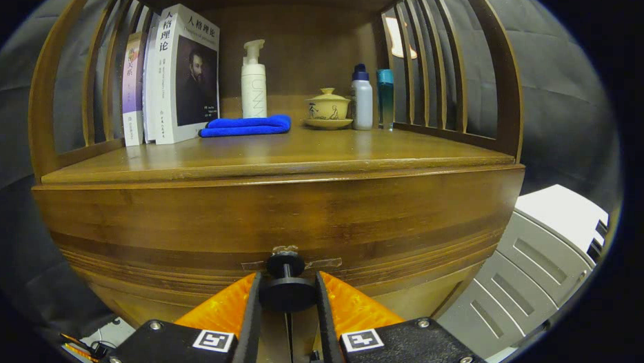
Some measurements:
<question>Looking at this photo, what's the depth of pixel x=221, y=86?</question>
<answer>Depth: 0.403 metres.</answer>
<question>Which of pixel x=420, y=64 or pixel x=301, y=173 is the shorter distance from the camera?</question>
<answer>Pixel x=301, y=173 is nearer.</answer>
<question>If I drew a straight line from pixel x=126, y=281 to pixel x=396, y=174, how long would it be?</question>
<answer>I get 0.256 metres.</answer>
<question>camera to pixel x=396, y=174 distance pls</question>
<answer>It's about 0.151 metres away.</answer>
<question>Pixel x=399, y=151 is how far from pixel x=301, y=173?</question>
<answer>They're about 0.096 metres apart.</answer>
